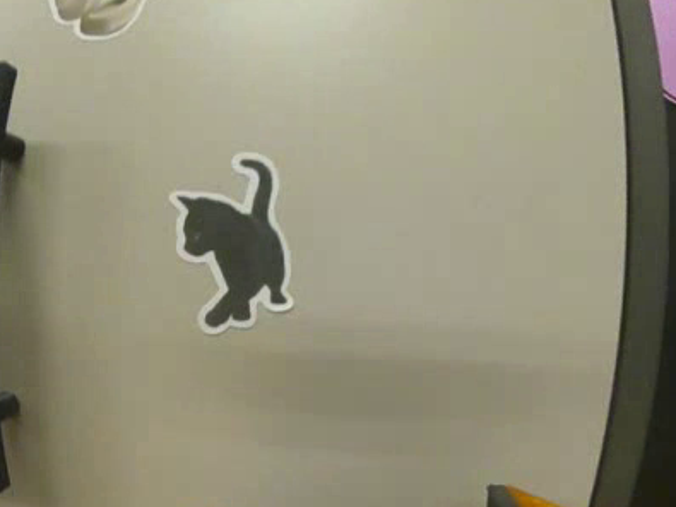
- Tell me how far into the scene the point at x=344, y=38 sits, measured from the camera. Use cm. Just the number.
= 16.8
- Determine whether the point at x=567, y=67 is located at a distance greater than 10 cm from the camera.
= yep
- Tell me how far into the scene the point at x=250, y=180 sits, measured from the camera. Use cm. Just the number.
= 16.8
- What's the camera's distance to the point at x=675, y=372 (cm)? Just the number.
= 77.2
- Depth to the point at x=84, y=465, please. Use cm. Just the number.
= 16.9
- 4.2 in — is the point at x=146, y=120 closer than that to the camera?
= nope
